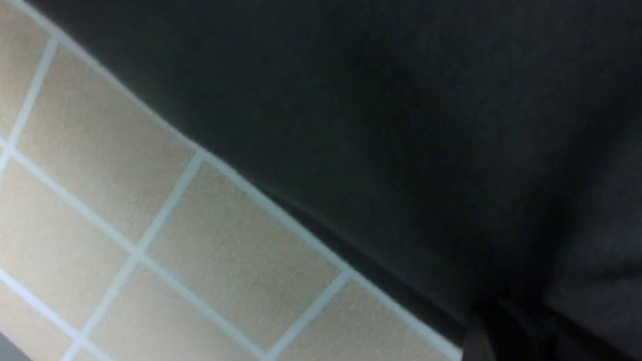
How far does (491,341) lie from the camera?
9.4 centimetres

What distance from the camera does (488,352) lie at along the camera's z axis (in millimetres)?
92

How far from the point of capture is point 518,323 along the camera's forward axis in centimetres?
10.1

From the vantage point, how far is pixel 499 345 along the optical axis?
0.093 m
